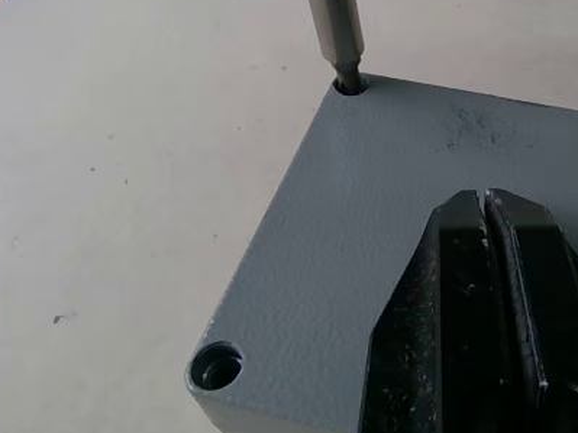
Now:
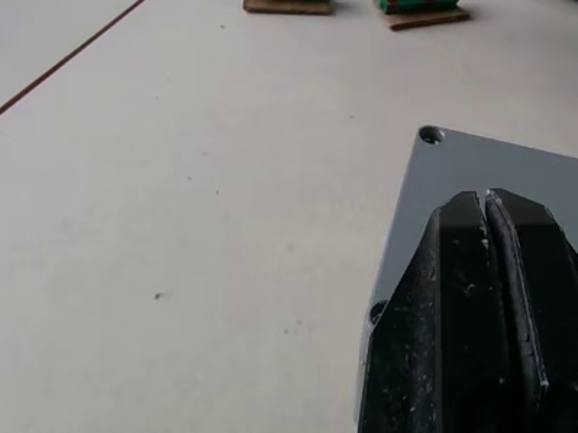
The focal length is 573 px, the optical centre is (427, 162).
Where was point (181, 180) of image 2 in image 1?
[79, 176]
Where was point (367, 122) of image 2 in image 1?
[299, 73]
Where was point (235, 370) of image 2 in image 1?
[148, 403]
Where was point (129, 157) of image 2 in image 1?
[16, 157]
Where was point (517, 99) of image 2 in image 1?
[478, 19]
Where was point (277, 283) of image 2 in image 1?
[196, 286]
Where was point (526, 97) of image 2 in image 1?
[488, 16]
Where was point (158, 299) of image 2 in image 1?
[57, 322]
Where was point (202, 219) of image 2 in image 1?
[104, 220]
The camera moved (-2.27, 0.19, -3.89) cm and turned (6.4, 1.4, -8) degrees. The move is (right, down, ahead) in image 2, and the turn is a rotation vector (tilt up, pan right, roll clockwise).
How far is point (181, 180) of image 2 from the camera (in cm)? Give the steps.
In image 1: (79, 176)
Lens distortion: small
With the camera's turn undone = (79, 176) rotated by (-6.4, -1.4, 8) degrees = (55, 190)
Shift in x = 55 - 181 = -126 px
Pixels from centre = 55 - 427 = -372 px
Depth = (focal length × move right - pixels from centre × move ahead) / shift = (573 × (-2.27) - (-372) × (-3.89)) / (-126) = (-1300.71 - 1447.08) / (-126) = -2747.79 / (-126) = 21.8 cm
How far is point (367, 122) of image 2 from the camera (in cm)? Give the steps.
In image 1: (299, 73)
Lens distortion: small
With the camera's turn undone = (299, 73) rotated by (-6.4, -1.4, 8) degrees = (295, 119)
Shift in x = 295 - 367 = -72 px
Pixels from centre = 295 - 427 = -132 px
Depth = (focal length × move right - pixels from centre × move ahead) / shift = (573 × (-2.27) - (-132) × (-3.89)) / (-72) = (-1300.71 - 513.48) / (-72) = -1814.19 / (-72) = 25.2 cm
